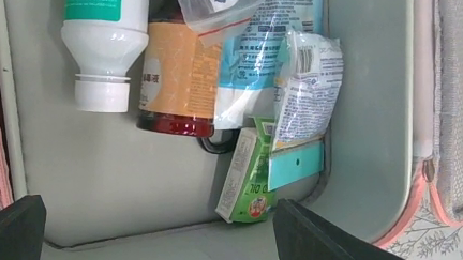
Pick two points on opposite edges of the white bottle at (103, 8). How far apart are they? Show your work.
Physical size ≈ 4.1 cm
Opposite edges: (65, 7), (147, 10)
Size in the image = √((147 − 65)² + (10 − 7)²) = 82 px
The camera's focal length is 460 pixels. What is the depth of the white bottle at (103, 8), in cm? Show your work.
Depth = focal length × physical size / size in the image = 460 × 4.1 / 82 = 23.0 cm
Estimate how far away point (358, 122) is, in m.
0.295
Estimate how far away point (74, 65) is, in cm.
27.0
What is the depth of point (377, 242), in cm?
26.4
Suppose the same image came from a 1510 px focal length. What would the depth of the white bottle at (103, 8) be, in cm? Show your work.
Depth = focal length × physical size / size in the image = 1510 × 4.1 / 82 = 75.5 cm
